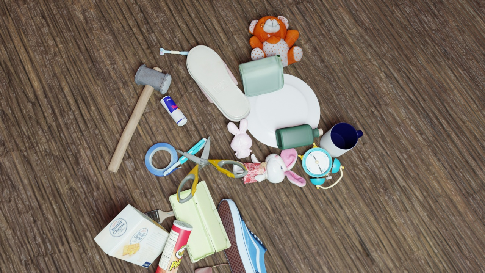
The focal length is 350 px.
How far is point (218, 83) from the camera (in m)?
1.013
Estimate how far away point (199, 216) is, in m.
0.896
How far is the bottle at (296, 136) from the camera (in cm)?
100.1
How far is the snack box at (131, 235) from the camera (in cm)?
83.7
